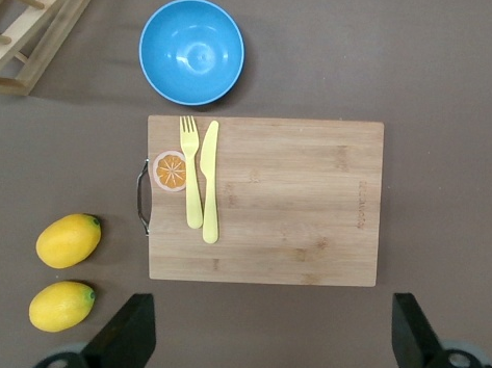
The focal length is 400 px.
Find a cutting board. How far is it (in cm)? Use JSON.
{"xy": [276, 199], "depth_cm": 57.0}
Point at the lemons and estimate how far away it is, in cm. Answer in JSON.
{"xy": [69, 241], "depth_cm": 53.9}
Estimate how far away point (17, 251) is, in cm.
59.2
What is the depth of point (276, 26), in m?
0.563
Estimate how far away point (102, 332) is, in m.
0.121
